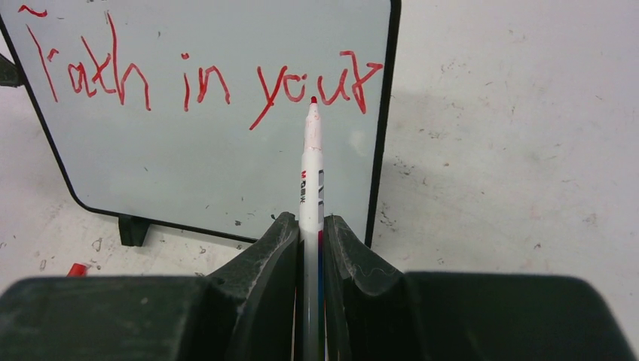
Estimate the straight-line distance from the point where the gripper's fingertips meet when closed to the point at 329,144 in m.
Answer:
0.094

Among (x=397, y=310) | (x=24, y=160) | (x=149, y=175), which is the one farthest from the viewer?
(x=24, y=160)

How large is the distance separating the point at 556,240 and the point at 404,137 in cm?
16.5

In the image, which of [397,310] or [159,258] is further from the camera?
[159,258]

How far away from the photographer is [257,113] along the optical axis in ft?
0.777

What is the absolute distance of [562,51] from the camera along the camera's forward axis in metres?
0.363

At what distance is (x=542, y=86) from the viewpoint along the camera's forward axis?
34.8 cm

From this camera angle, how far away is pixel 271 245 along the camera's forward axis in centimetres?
9.9

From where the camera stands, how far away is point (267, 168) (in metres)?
0.256

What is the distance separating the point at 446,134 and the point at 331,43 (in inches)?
7.46

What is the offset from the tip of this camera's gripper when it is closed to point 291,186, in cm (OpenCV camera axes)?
(-1.7, -1.3, 11.0)

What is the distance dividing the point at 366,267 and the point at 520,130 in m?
0.324

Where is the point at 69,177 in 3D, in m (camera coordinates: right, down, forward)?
(-0.240, -0.002, 0.314)

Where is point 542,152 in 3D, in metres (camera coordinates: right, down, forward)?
(0.222, -0.027, 0.319)

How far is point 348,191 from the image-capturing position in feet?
0.809

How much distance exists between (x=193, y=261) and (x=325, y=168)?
171mm

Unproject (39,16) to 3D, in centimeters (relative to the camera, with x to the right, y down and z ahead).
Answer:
(-20.8, -12.3, 24.2)

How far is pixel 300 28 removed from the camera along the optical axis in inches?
8.05

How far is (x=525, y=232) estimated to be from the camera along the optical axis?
0.954 feet

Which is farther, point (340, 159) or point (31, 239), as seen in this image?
point (31, 239)

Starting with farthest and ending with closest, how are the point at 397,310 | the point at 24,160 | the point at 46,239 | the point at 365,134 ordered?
1. the point at 24,160
2. the point at 46,239
3. the point at 365,134
4. the point at 397,310

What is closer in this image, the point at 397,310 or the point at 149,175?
the point at 397,310

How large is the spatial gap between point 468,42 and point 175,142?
343mm

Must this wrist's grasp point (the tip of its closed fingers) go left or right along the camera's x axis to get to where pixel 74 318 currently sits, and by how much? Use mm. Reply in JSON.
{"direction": "left", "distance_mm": 19}

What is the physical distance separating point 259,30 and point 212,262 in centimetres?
21.5

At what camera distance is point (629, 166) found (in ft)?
0.993

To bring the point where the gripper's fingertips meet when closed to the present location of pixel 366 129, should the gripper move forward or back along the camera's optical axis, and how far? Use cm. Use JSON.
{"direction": "forward", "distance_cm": 7.0}
